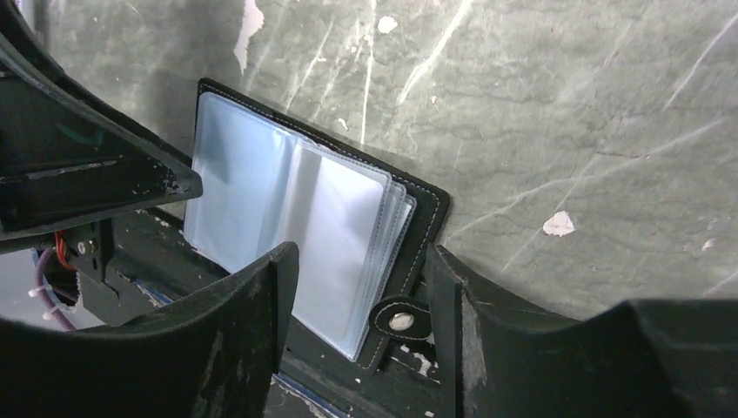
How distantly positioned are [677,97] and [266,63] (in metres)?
0.17

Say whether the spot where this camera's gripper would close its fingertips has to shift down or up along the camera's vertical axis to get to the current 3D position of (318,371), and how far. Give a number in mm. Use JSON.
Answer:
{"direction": "down", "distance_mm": 75}

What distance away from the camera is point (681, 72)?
115 millimetres

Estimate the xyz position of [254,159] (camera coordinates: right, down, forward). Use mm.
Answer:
(-65, -25, 201)

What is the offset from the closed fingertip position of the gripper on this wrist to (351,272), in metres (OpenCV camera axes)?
(-0.006, 0.013, 0.033)

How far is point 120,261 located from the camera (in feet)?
0.99

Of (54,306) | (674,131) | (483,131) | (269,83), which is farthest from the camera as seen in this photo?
(54,306)

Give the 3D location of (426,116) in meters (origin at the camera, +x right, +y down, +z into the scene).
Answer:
(0.021, -0.038, 0.158)

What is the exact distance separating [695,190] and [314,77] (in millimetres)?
157

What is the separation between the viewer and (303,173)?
0.18 metres

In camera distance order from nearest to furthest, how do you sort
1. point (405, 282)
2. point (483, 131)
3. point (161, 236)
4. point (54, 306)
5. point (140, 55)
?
point (483, 131) → point (405, 282) → point (140, 55) → point (161, 236) → point (54, 306)

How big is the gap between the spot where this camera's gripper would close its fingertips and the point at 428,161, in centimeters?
4.9

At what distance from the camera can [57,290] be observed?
0.38 metres

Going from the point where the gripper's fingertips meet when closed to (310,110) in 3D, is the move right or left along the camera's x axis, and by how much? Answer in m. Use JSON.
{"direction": "left", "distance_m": 0.027}

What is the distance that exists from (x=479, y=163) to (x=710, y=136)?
0.235 ft

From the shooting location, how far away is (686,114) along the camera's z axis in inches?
4.59

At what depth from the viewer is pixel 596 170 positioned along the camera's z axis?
5.17 inches

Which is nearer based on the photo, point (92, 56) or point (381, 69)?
point (381, 69)

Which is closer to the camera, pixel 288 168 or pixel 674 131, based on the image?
pixel 674 131

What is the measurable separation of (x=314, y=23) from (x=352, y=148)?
0.202 feet

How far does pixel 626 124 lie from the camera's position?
125mm

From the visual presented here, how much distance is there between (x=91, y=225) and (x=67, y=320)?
5.73 inches

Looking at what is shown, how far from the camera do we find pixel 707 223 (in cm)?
11.9

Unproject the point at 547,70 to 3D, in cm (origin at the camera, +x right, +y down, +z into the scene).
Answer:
(6.1, -4.9, 13.3)

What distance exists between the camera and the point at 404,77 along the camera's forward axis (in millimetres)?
160

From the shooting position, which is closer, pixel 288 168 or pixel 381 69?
pixel 381 69

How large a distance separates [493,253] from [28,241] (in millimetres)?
385
